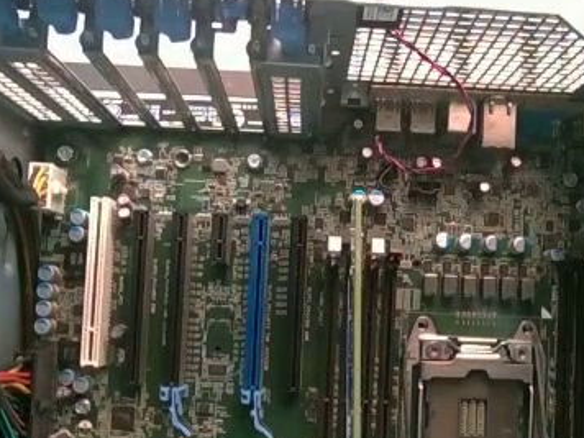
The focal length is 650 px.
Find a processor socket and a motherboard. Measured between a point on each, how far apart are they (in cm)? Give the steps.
Processor socket: at (469, 422), depth ≈ 34.2 cm
Motherboard: at (291, 327), depth ≈ 34.1 cm
Gap across the image ≈ 10.7 cm
Depth gap = 34.2 - 34.1 = 0.1 cm
Straight-line distance = √(gap across the image² + depth gap²) = √(10.7² + 0.1²) = 10.7 cm
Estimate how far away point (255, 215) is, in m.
0.34
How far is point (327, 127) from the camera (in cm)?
35.0
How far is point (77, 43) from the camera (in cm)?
24.0
